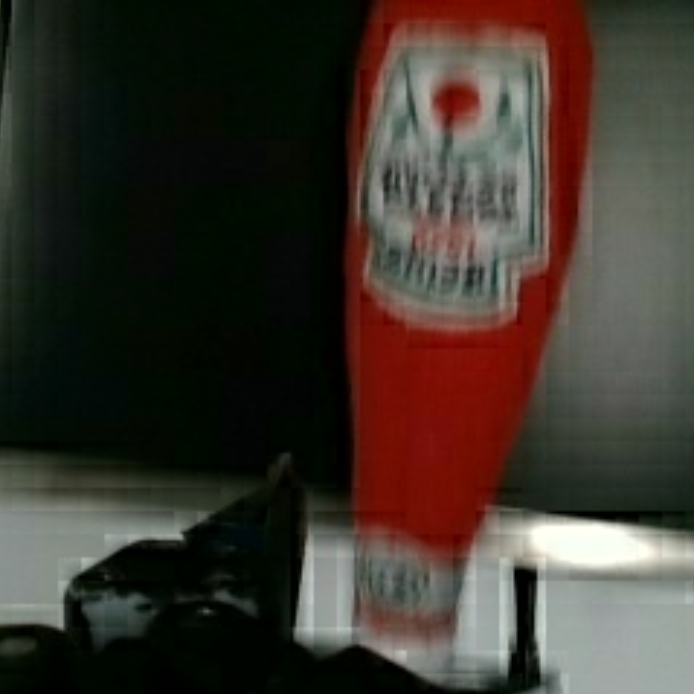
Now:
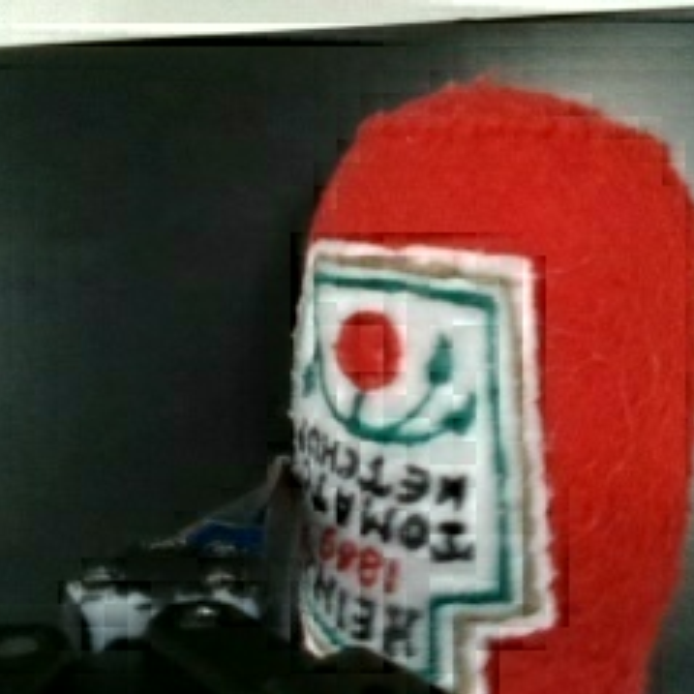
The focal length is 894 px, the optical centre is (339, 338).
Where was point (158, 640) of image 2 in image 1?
on the gripper
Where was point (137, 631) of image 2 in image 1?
on the gripper
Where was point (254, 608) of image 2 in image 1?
on the gripper
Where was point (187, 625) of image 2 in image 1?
on the gripper
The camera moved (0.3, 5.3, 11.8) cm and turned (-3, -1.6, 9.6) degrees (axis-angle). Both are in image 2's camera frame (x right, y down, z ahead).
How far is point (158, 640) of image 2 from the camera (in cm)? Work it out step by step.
In image 1: it moves with the camera, so can't triangulate
Depth: about 9.9 cm
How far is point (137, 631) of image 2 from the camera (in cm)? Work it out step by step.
In image 1: it moves with the camera, so can't triangulate
Depth: about 10.4 cm
